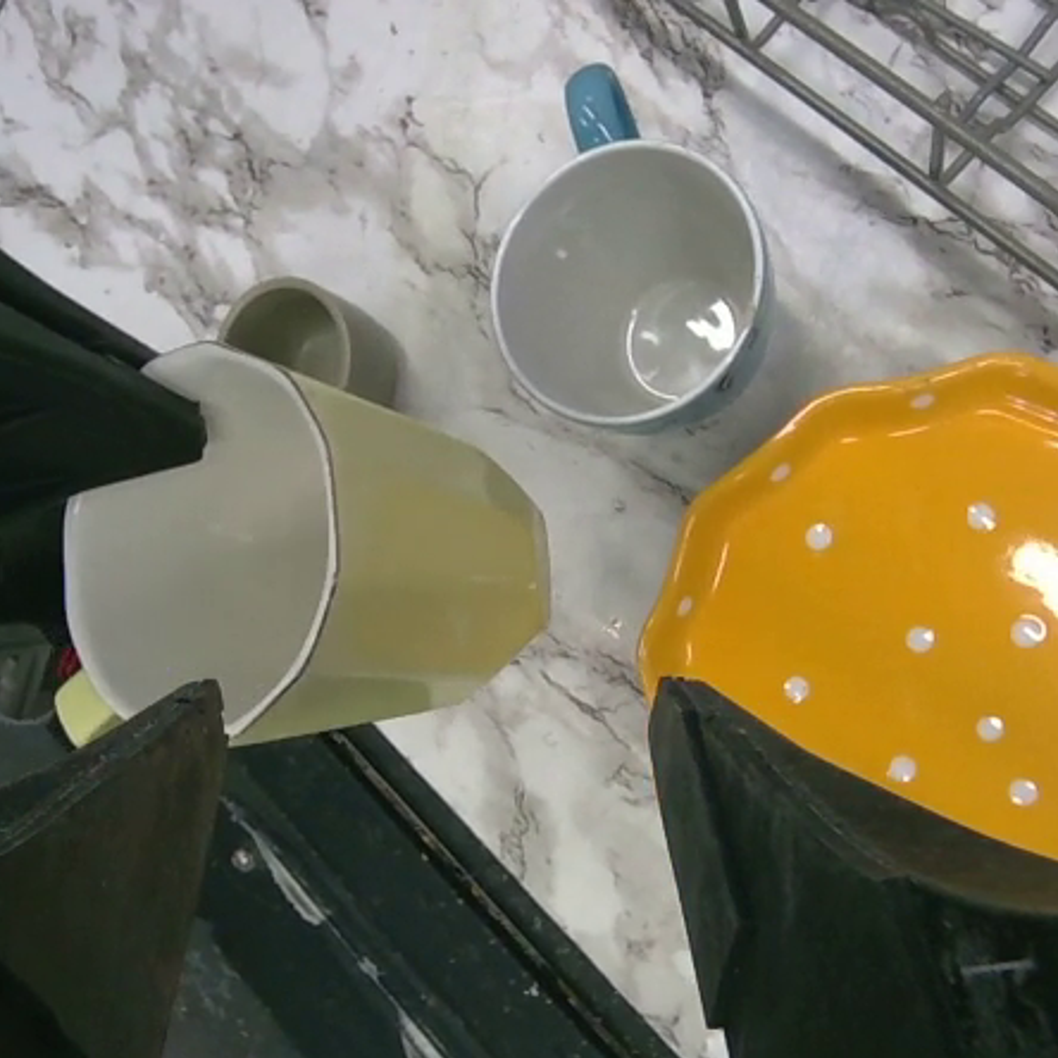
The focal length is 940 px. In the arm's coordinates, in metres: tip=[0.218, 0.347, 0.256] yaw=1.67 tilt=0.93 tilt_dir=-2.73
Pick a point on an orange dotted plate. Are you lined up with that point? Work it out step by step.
Orange dotted plate: pixel (961, 582)
Going straight down, the gripper lands at: (671, 631)
Offset right in the image ~ 0.089 m
Offset up in the image ~ 0.015 m
Image right, in the arm's axes = (cos(yaw), sin(yaw)) = (cos(1.67), sin(1.67)) = (-0.099, 0.995)
Image up, in the arm's axes = (-sin(yaw), cos(yaw)) = (-0.995, -0.099)
Move = offset right * image right + offset up * image up = 0.089 * (-0.099, 0.995) + 0.015 * (-0.995, -0.099) = (-0.024, 0.087) m
Target = tip + move = (0.218, 0.347) + (-0.024, 0.087) = (0.194, 0.434) m
Length of the move = sqrt((-0.024)**2 + 0.087**2) = 0.090 m
Lined up (within 0.02 m)? 0.090 >= 0.02, so no
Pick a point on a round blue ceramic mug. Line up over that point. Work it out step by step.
Round blue ceramic mug: pixel (632, 279)
Going straight down, the gripper lands at: (671, 631)
Offset right in the image ~ -0.017 m
Offset up in the image ~ 0.128 m
Image right, in the arm's axes = (cos(yaw), sin(yaw)) = (cos(1.67), sin(1.67)) = (-0.099, 0.995)
Image up, in the arm's axes = (-sin(yaw), cos(yaw)) = (-0.995, -0.099)
Move = offset right * image right + offset up * image up = -0.017 * (-0.099, 0.995) + 0.128 * (-0.995, -0.099) = (-0.126, -0.030) m
Target = tip + move = (0.218, 0.347) + (-0.126, -0.030) = (0.092, 0.317) m
Length of the move = sqrt((-0.126)**2 + (-0.030)**2) = 0.130 m
Already lined up (within 0.02 m)? 0.130 >= 0.02, so no
